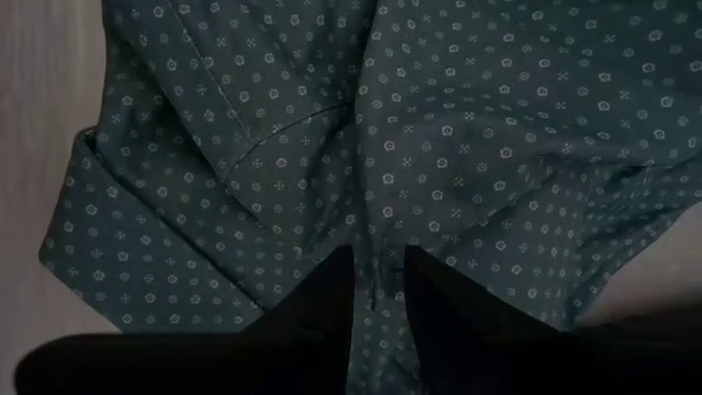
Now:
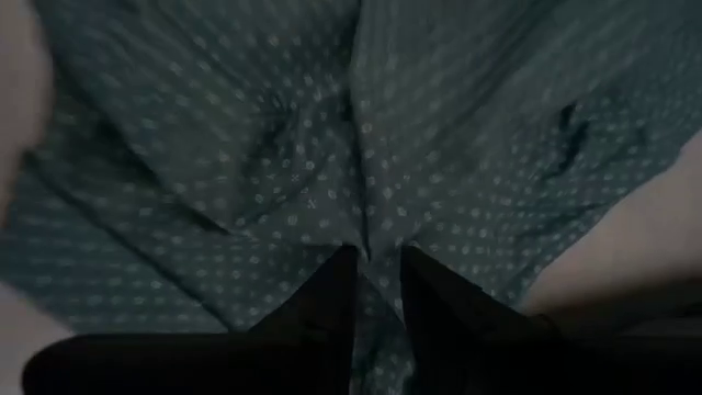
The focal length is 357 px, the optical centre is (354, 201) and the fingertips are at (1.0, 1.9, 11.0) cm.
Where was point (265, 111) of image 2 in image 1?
[328, 106]
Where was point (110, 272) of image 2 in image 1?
[168, 268]
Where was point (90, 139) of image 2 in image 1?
[150, 122]
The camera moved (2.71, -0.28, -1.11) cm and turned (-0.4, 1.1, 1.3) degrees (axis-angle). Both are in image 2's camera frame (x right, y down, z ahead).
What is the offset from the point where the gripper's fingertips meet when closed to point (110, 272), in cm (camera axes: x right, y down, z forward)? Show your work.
Match in image 1: (168, 268)
Lens distortion: small
With the camera's turn undone = (168, 268) rotated by (0.4, -1.1, -1.3) degrees = (161, 270)
Shift in x = 161 - 110 = 51 px
Pixels from centre = 161 - 354 = -193 px
Depth = (focal length × move right - pixels from centre × move ahead) / shift = (357 × 2.71 - (-193) × (-1.11)) / 51 = (967.47 - 214.23) / 51 = 753.24 / 51 = 14.8 cm
Right of the camera ≈ -10.3 cm
Down from the camera ≈ 3.0 cm
From the fingertips = (right, down, depth) - fingertips = (-10.3, 3.0, 14.8) - (1.0, 1.9, 11.0) = (-11.3, 1.1, 3.8) cm
If I closed now, would that point be between the fingertips? no
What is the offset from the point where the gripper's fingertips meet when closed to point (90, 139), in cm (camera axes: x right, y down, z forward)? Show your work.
Match in image 1: (150, 122)
Lens distortion: small
With the camera's turn undone = (150, 122) rotated by (0.4, -1.1, -1.3) degrees = (139, 123)
Shift in x = 139 - 90 = 49 px
Pixels from centre = 139 - 354 = -215 px
Depth = (focal length × move right - pixels from centre × move ahead) / shift = (357 × 2.71 - (-215) × (-1.11)) / 49 = (967.47 - 238.65) / 49 = 728.82 / 49 = 14.9 cm
Right of the camera ≈ -11.2 cm
Down from the camera ≈ -2.6 cm
From the fingertips = (right, down, depth) - fingertips = (-11.2, -2.6, 14.9) - (1.0, 1.9, 11.0) = (-12.2, -4.5, 3.9) cm
If I closed now, would that point be between the fingertips? no
